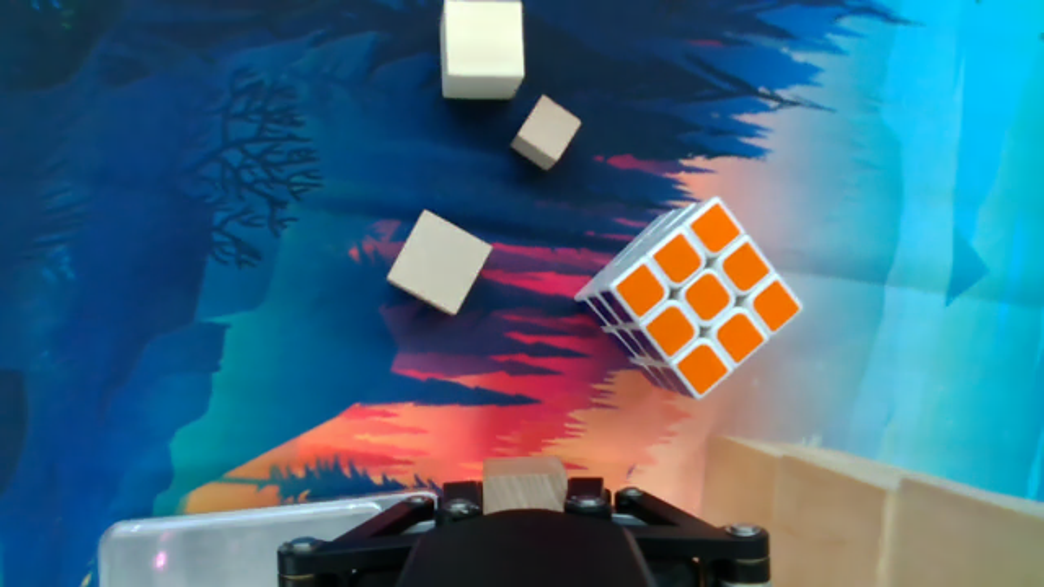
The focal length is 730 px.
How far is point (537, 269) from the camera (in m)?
0.318
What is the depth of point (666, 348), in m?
0.270
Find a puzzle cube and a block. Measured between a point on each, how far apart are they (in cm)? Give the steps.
Puzzle cube: at (690, 299), depth ≈ 27.3 cm
Block: at (441, 261), depth ≈ 28.2 cm
Offset in the image plane ≈ 9.5 cm
Depth offset = 28.2 - 27.3 = 0.9 cm
Distance = √(offset in the image plane² + depth offset²) = √(9.5² + 0.9²) = 9.5 cm
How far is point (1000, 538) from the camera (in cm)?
17.5
